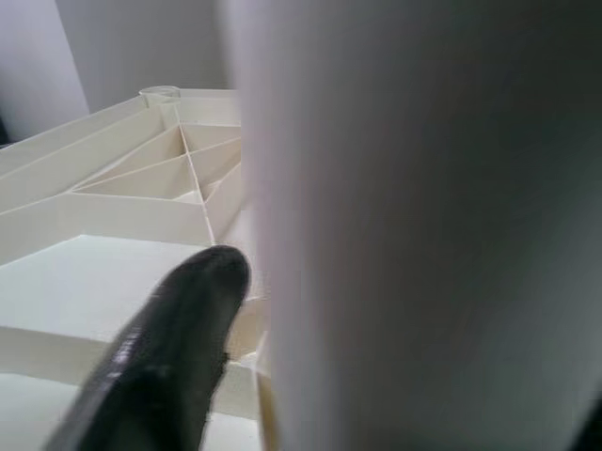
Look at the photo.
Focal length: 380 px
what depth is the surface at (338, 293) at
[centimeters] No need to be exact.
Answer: About 6 centimeters
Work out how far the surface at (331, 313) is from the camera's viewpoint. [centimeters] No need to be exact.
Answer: About 6 centimeters
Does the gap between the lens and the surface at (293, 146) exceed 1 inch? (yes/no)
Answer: Yes
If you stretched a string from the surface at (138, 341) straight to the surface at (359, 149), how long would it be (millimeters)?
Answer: About 45 millimeters
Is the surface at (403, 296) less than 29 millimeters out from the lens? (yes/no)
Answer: No
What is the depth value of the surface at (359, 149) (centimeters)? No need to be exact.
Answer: About 5 centimeters
